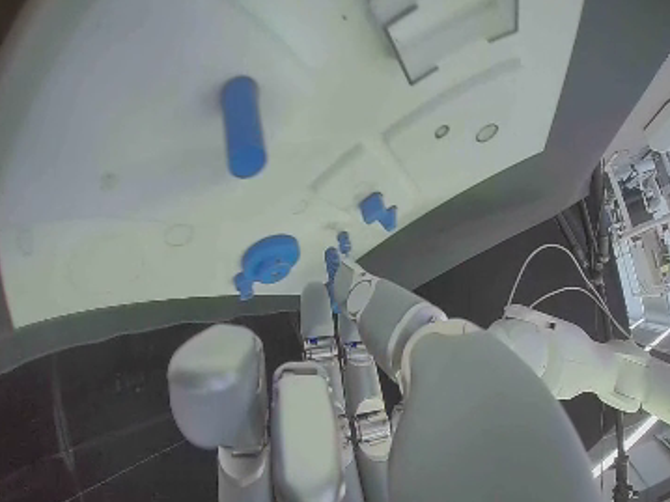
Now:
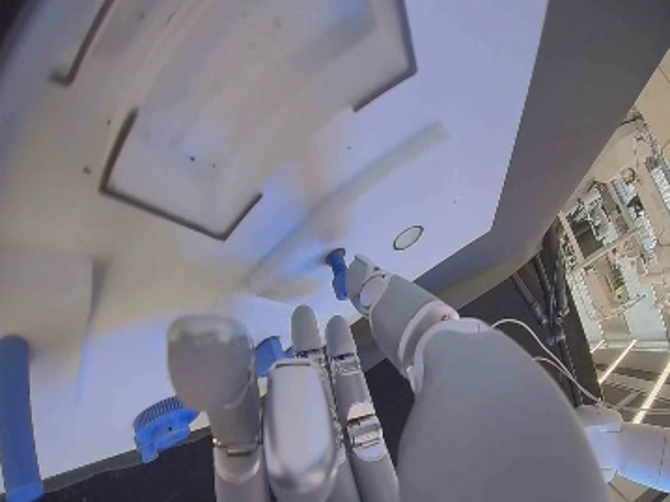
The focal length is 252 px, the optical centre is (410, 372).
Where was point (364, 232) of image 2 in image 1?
[462, 120]
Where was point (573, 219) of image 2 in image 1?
[625, 185]
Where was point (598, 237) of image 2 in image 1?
[648, 210]
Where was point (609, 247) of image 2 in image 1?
[659, 221]
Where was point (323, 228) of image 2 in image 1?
[441, 108]
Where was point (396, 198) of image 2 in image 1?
[485, 101]
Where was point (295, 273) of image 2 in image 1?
[413, 138]
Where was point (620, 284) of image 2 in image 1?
[666, 262]
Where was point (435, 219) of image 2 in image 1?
[505, 125]
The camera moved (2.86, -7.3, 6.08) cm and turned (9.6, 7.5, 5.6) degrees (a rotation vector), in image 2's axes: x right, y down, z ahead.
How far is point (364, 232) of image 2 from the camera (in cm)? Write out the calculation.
Match in image 1: (462, 120)
Lens distortion: too large to triangulate
Depth ≈ 12.7 cm
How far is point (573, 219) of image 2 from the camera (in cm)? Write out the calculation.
Match in image 1: (625, 185)
Lens distortion: too large to triangulate
Depth ≈ 263.7 cm
